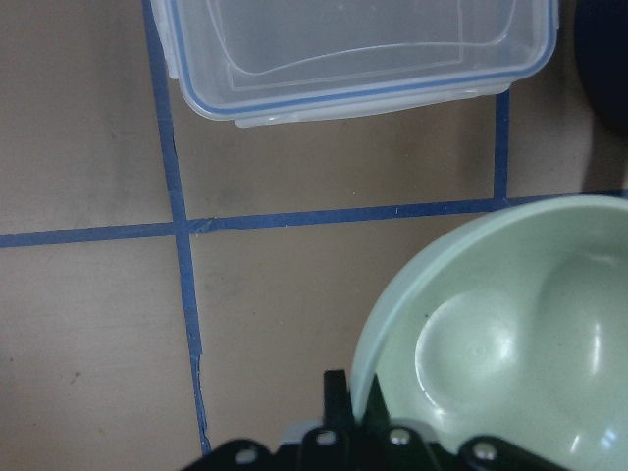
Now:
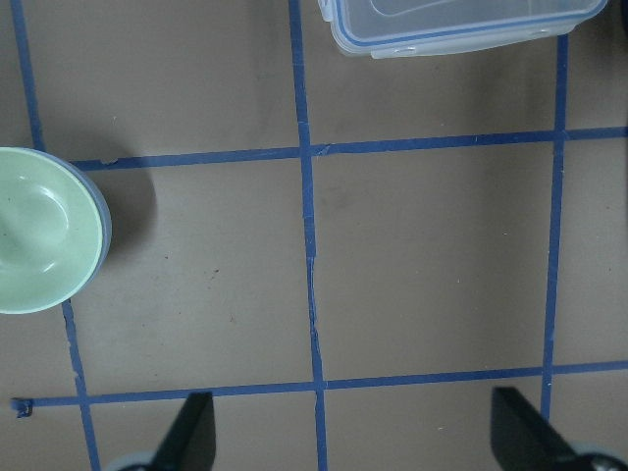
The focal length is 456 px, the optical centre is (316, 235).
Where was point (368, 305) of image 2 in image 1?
[271, 409]
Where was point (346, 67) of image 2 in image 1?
[228, 122]
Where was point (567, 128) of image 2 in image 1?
[509, 195]
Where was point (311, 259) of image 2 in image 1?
[196, 358]
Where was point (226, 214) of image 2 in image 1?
[83, 306]
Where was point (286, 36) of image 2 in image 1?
[145, 83]
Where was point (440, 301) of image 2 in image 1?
hidden
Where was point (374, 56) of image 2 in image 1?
[239, 125]
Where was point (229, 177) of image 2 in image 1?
[83, 260]
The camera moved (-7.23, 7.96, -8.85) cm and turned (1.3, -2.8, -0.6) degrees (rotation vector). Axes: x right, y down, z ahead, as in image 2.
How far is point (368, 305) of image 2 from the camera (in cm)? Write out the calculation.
Same point in image 1: (271, 409)
Lens distortion: small
With the camera's turn undone = (271, 409) rotated by (-1.3, 2.8, 0.6) degrees = (291, 420)
Disparity in y = 420 − 305 = 115 px
Pixels from centre = 420 − 235 = 185 px
Depth = (focal length × move down − pixels from centre × move ahead) ÷ disparity = (456 × 7.96 − 185 × (-8.85)) ÷ 115 = (3629.76 − (-1637.25)) ÷ 115 = 5267.01 ÷ 115 = 45.8 cm
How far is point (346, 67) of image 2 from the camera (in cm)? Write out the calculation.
Same point in image 1: (228, 122)
Lens distortion: small
With the camera's turn undone = (228, 122) rotated by (-1.3, 2.8, 0.6) degrees = (252, 133)
Disparity in x = 252 − 346 = -94 px
Pixels from centre = 252 − 316 = -64 px
Depth = (focal length × move right − pixels from centre × move ahead) ÷ disparity = (456 × (-7.23) − (-64) × (-8.85)) ÷ (-94) = (-3296.88 − 566.4) ÷ (-94) = -3863.28 ÷ (-94) = 41.1 cm
